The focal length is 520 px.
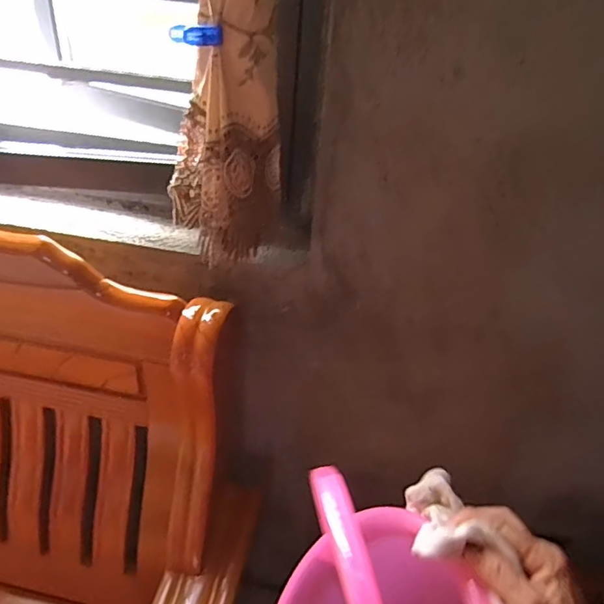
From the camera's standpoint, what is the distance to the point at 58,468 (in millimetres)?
884

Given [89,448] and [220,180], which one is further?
[89,448]

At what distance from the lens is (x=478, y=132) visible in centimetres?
61.6

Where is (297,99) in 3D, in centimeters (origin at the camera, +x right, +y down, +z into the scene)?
(-0.7, -28.2, 72.3)

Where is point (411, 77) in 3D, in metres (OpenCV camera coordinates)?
(0.127, -0.259, 0.601)

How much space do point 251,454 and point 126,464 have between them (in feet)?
0.84

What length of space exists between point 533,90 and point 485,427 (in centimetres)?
58.9

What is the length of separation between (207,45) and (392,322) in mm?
451

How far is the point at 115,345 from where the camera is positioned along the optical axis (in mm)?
773

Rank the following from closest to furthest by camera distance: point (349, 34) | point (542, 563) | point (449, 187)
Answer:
point (542, 563) → point (349, 34) → point (449, 187)

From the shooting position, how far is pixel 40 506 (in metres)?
0.91

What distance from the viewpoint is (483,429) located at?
0.96 metres

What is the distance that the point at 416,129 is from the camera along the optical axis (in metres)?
0.63

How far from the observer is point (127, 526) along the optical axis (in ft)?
2.88

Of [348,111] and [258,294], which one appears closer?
[348,111]

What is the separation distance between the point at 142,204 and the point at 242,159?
309mm

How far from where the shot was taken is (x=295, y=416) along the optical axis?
974 mm

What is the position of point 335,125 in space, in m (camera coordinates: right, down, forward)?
(0.042, -0.219, 0.648)

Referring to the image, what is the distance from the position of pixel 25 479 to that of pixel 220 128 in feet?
2.33

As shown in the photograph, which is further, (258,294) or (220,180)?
(258,294)

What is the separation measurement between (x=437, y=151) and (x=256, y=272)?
308mm

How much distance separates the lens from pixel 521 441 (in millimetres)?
979

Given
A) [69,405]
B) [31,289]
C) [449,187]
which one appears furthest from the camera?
[69,405]
